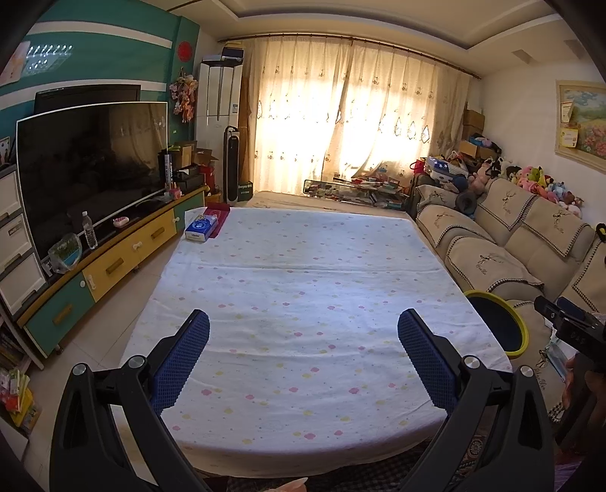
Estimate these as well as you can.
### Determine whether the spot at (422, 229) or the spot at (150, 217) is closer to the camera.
spot at (150, 217)

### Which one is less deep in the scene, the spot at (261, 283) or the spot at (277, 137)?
spot at (261, 283)

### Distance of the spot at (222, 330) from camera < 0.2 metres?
no

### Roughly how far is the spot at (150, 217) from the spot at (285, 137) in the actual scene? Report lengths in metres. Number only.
1.97

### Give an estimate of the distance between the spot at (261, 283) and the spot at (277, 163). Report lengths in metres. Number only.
2.78

